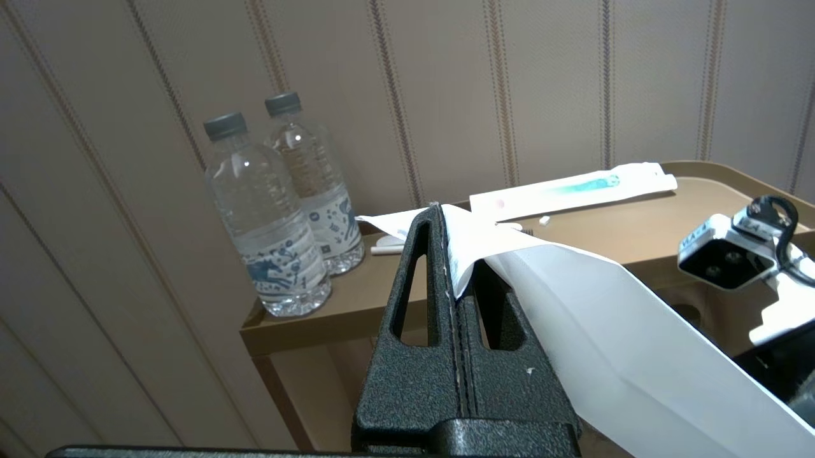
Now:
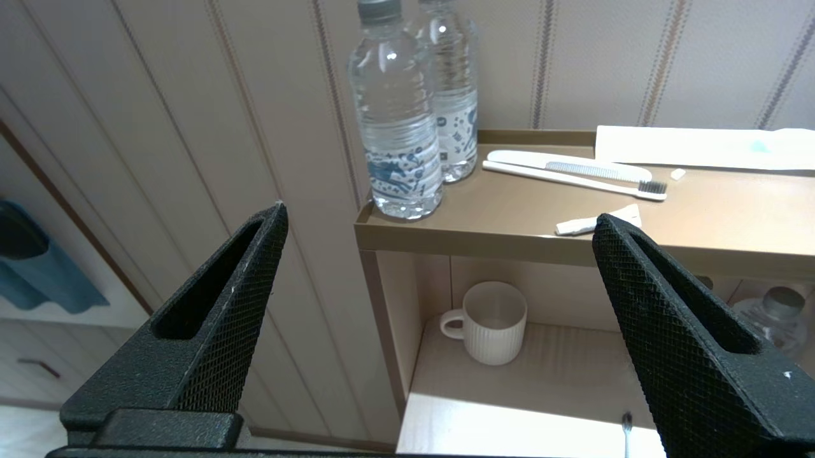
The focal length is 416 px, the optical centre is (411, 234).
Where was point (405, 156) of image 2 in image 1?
[276, 252]
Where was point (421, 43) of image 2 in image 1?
[277, 151]
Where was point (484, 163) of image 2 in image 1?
[372, 249]
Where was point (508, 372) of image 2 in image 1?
out of view
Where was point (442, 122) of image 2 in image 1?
[315, 217]
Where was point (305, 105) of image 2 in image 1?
[200, 232]
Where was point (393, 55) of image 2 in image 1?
[246, 162]
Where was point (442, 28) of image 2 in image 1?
[297, 137]
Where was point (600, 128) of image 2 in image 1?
[471, 197]
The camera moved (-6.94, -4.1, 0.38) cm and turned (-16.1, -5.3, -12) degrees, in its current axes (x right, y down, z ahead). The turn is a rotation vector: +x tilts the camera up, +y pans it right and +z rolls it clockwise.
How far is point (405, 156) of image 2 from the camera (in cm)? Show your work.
Match in image 1: (276, 252)
Lens distortion: small
Without the rotation = (276, 252) rotated by (16.1, 5.3, 12) degrees = (325, 110)
Shift in x = 325 - 405 = -80 px
Pixels from centre = 325 - 411 = -86 px
Depth = (focal length * move right - pixels from centre * move ahead) / shift = (416 * (-6.94) - (-86) * 0.38) / (-80) = (-2887.04 - (-32.68)) / (-80) = -2854.36 / (-80) = 35.7 cm
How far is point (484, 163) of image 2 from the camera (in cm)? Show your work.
Match in image 1: (372, 249)
Lens distortion: small
Without the rotation = (372, 249) rotated by (16.1, 5.3, 12) degrees = (420, 126)
Shift in x = 420 - 484 = -64 px
Pixels from centre = 420 - 411 = 9 px
Depth = (focal length * move right - pixels from centre * move ahead) / shift = (416 * (-6.94) - 9 * 0.38) / (-64) = (-2887.04 - 3.42) / (-64) = -2890.46 / (-64) = 45.2 cm
